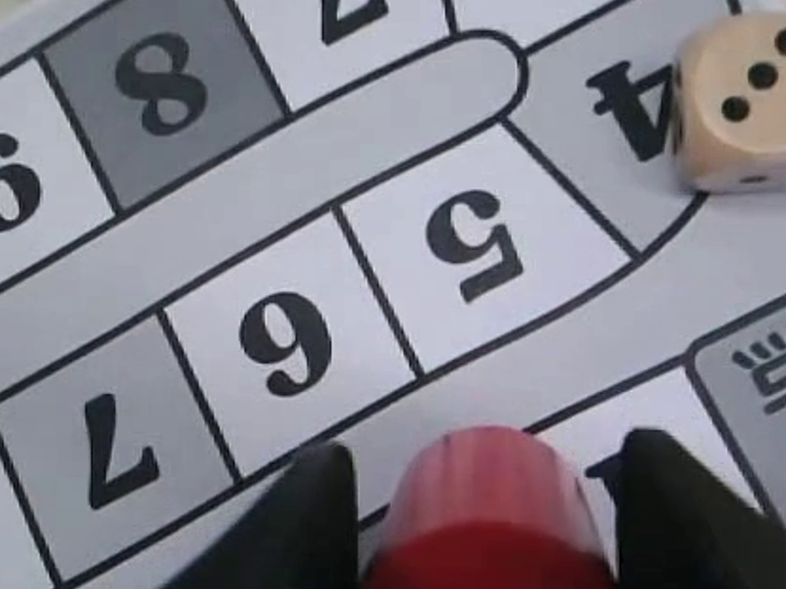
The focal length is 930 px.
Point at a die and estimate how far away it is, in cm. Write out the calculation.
Position in the image: (760, 84)
Endpoints: (758, 12), (758, 190)
Size in pixels = 190 - 12 = 178 px
Physical size ≈ 3.5 cm
Depth = focal length * physical size / size in pixels = 930 * 3.5 / 178 = 18.3 cm
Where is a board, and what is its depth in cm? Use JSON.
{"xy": [309, 175], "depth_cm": 21.8}
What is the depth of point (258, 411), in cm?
21.3
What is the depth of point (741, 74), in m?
0.180
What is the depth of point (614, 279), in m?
0.207
